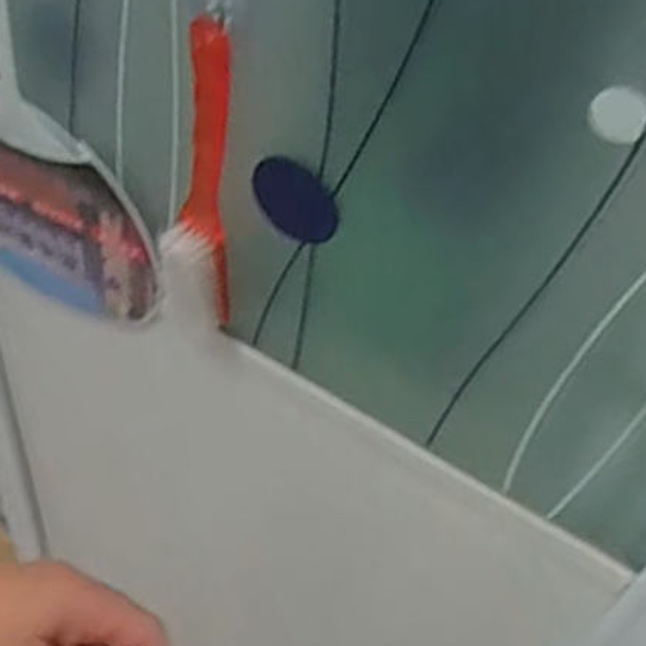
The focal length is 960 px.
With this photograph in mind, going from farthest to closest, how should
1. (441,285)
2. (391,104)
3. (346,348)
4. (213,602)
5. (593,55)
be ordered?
(213,602) → (346,348) → (441,285) → (391,104) → (593,55)

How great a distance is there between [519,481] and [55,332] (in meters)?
0.506

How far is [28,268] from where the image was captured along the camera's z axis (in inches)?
29.58

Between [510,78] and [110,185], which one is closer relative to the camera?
[510,78]

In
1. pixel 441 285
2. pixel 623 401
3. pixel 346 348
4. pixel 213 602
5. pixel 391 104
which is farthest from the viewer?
pixel 213 602

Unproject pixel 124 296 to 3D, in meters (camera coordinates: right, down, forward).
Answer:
(-0.149, -0.020, 0.714)

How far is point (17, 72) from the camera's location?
66.3 cm

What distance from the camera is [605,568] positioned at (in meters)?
0.599

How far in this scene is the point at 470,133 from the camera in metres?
0.475

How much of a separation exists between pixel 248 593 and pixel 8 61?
0.668m

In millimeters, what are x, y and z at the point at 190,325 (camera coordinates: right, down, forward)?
(-94, 2, 676)

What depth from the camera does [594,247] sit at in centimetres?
45.6

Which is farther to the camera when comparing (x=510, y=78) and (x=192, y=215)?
(x=192, y=215)

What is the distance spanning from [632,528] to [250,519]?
0.497 meters

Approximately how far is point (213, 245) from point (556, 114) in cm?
23.5

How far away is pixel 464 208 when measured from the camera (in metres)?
0.517

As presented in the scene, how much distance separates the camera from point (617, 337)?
19.31 inches

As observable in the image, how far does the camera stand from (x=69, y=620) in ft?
1.351

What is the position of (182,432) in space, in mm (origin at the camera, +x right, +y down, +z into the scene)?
(-143, 111, 976)

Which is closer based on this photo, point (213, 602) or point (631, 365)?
point (631, 365)

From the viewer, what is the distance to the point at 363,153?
499mm

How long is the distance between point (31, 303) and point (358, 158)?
0.498m

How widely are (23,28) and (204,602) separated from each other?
2.409 feet
